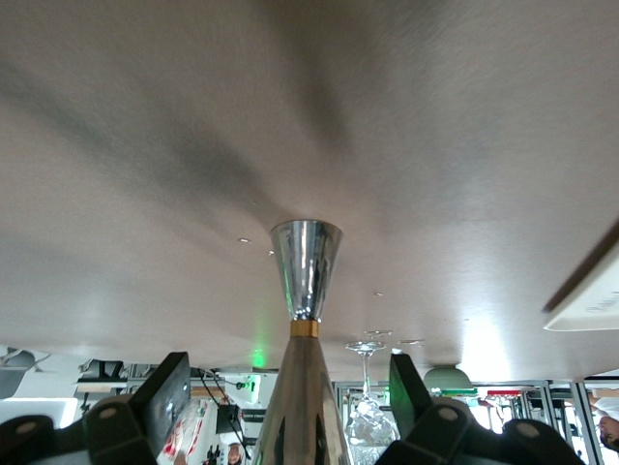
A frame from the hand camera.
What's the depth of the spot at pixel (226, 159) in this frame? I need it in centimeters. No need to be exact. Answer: 14 centimeters
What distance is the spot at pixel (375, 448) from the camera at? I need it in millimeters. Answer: 552 millimeters
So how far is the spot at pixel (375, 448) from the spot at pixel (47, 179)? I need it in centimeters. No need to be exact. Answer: 56 centimeters
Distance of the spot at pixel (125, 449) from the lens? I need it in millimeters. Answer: 85 millimeters
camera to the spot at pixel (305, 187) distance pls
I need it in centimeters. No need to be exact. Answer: 16 centimeters
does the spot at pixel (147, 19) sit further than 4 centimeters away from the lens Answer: yep
